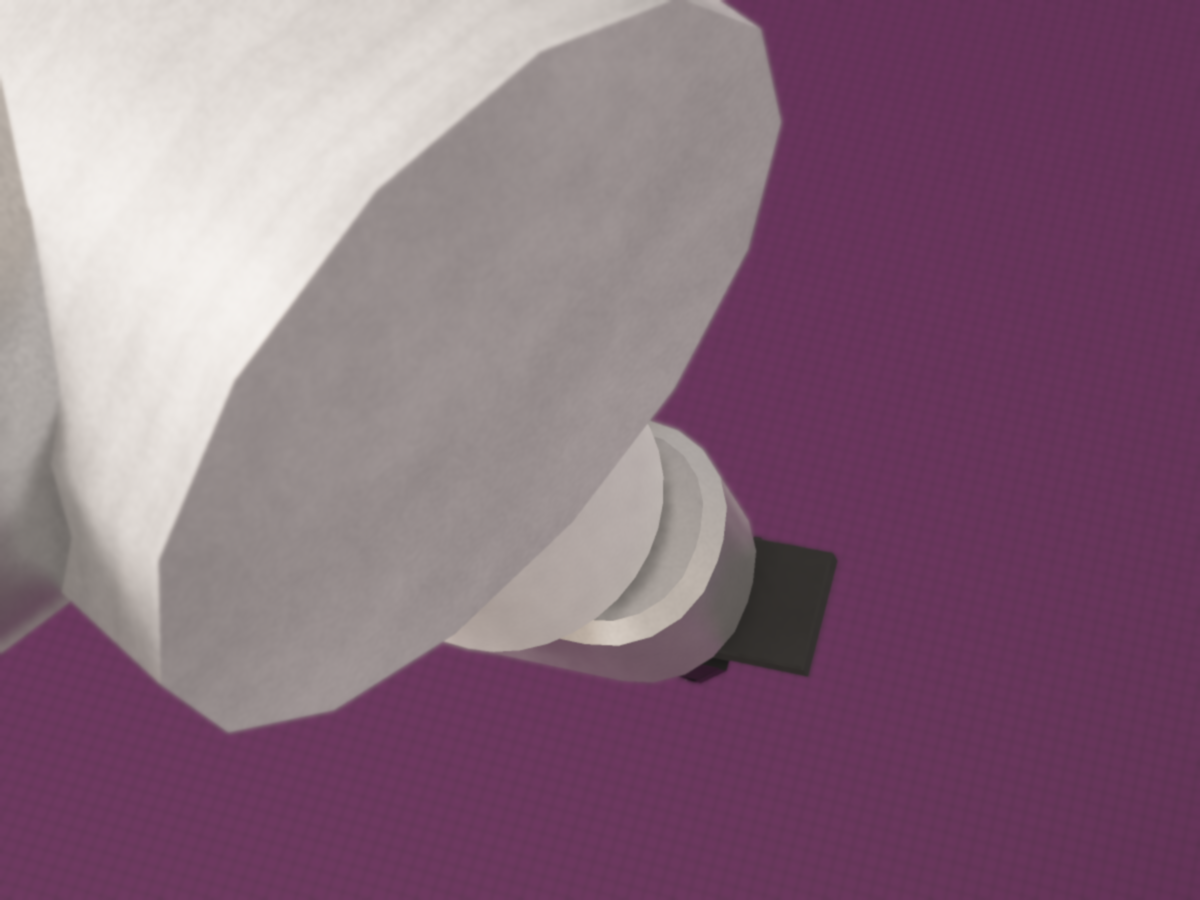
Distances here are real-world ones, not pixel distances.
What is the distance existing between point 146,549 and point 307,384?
23mm

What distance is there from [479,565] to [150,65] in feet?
0.296

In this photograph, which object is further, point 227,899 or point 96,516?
point 227,899

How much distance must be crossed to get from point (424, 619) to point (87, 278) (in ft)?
0.265

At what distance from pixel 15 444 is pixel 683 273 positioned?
92 mm

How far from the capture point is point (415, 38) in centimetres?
23.1

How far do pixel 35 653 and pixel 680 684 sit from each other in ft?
1.412

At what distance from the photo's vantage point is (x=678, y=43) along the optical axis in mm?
252

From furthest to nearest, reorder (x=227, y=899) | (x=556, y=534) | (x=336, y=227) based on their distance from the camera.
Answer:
(x=227, y=899) > (x=556, y=534) > (x=336, y=227)

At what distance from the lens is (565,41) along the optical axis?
0.763 ft

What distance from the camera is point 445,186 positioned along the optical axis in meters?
0.232

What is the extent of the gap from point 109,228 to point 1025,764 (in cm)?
134.5

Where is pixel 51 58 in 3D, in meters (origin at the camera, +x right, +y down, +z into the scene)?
(-0.055, -0.039, 0.236)

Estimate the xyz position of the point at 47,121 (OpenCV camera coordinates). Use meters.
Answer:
(-0.055, -0.033, 0.235)

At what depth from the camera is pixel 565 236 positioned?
0.260 metres

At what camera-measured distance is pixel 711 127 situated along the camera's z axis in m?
0.272

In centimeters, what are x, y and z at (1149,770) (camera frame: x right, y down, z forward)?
(35.4, 20.6, 151.4)

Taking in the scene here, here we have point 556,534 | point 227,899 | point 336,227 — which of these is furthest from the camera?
point 227,899

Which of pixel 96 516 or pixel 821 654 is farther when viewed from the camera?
pixel 821 654

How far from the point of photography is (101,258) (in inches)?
9.07

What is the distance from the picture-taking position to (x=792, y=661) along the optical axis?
1.397ft

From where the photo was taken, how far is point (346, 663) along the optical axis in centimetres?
28.6

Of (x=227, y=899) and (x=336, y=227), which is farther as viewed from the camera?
(x=227, y=899)
